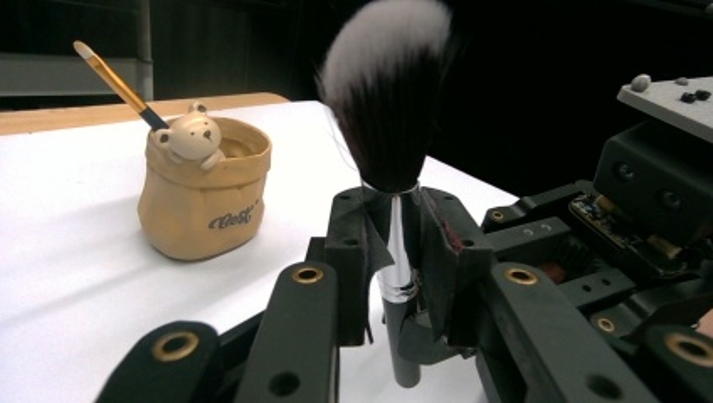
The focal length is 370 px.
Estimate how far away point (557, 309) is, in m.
0.062
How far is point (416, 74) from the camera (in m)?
0.079
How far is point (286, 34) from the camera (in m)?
1.224
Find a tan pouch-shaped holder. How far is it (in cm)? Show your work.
Pixel: (200, 205)
Edges: (145, 181), (261, 196)
Size in the image = sqrt((261 - 145)**2 + (196 - 181)**2) = 117 px
Physical size ~ 7.3 cm
Distance = focal length * physical size / size in the image = 370 * 7.3 / 117 = 23.1 cm
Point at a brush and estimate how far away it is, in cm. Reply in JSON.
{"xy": [379, 79], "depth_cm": 8.0}
